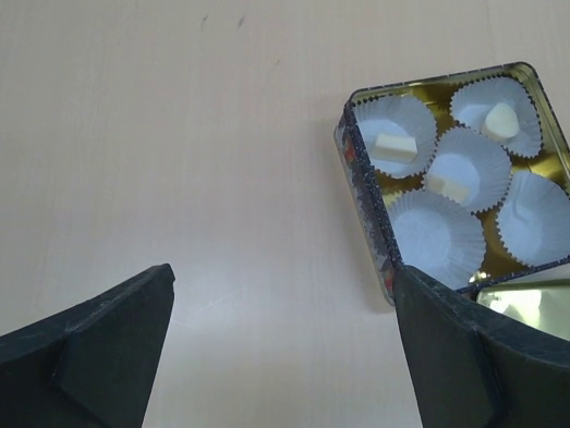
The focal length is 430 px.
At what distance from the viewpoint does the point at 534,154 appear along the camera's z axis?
356 millimetres

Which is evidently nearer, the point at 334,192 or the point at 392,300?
the point at 392,300

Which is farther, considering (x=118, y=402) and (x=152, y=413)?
(x=152, y=413)

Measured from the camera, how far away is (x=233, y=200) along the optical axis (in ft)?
1.160

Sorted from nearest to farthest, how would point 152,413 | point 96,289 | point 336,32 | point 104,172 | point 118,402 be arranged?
point 118,402 → point 152,413 → point 96,289 → point 104,172 → point 336,32

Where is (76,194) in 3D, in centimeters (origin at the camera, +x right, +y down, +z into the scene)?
(-16.6, -1.5, 34.4)

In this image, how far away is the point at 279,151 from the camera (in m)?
0.369

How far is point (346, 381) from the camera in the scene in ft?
1.050

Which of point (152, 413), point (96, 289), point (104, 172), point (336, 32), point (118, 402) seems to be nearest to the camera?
point (118, 402)

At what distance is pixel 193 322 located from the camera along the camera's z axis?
1.062 ft

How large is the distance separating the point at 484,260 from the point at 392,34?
0.234 meters

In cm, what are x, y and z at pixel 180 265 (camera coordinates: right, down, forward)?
(-8.2, 4.0, 33.5)

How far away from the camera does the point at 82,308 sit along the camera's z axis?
104 mm

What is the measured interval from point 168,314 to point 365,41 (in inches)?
13.72

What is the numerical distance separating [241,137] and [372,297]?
0.570 feet

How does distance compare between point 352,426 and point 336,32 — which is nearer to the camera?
point 352,426

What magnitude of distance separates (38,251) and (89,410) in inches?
10.97

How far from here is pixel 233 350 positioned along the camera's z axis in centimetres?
32.0

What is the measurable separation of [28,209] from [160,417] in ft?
0.621

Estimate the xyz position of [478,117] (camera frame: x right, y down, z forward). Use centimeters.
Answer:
(17.1, -8.6, 37.2)

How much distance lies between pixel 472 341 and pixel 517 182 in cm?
31.5

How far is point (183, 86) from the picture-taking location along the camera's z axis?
0.379 meters

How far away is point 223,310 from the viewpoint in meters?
0.328
